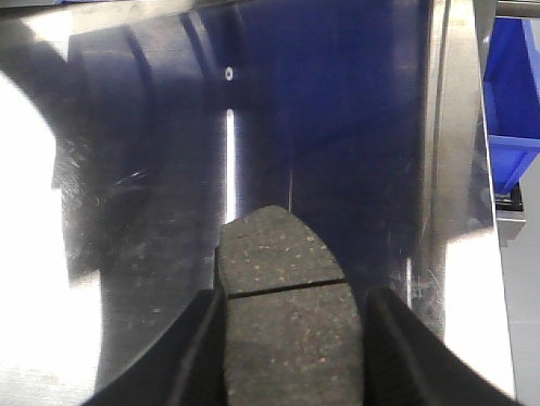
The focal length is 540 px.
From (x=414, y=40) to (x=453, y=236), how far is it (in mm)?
210

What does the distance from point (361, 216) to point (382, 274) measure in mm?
44

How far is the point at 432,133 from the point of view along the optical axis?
0.419m

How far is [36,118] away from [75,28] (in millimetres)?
198

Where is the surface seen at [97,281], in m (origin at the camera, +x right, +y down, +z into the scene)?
(-0.102, 0.046, 0.326)

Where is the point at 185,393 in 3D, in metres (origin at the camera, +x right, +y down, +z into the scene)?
(-0.012, 0.027, 0.077)

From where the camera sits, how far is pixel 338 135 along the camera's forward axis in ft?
1.439

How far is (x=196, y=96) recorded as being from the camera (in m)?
0.421

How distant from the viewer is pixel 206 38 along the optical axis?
1.770 ft

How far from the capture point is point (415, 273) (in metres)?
0.301

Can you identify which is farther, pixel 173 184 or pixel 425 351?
pixel 173 184

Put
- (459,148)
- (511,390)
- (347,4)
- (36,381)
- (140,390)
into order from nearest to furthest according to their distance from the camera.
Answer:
(140,390), (511,390), (36,381), (459,148), (347,4)

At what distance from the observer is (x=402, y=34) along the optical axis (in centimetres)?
49.4

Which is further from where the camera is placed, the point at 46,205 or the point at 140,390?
the point at 46,205

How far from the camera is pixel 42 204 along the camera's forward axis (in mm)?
369

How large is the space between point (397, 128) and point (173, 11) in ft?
0.944

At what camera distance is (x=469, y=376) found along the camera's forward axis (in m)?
0.081

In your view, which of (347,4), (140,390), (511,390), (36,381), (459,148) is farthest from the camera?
(347,4)

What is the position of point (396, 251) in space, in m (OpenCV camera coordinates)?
(0.074, 0.029, 0.313)

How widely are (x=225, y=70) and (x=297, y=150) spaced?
0.173 meters

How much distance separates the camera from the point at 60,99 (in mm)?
434

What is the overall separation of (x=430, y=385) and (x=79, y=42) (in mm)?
567

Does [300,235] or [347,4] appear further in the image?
[347,4]
